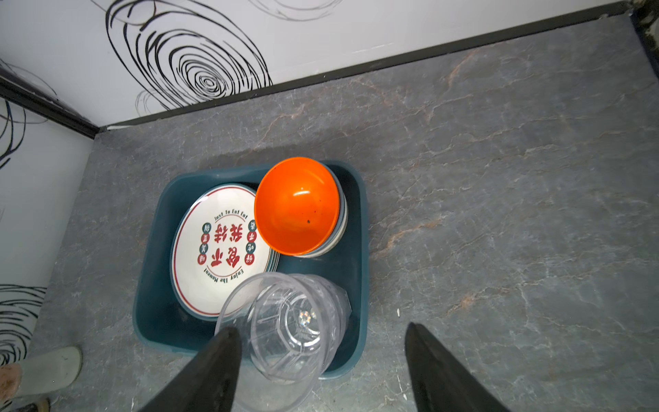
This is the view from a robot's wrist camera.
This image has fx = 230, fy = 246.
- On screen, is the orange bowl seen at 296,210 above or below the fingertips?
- Above.
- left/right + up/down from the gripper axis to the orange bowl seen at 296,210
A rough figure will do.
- Left: 3 centimeters, down: 6 centimeters.
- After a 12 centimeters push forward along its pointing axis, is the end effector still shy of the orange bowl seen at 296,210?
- Yep.
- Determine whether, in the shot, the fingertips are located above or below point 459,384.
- Above.
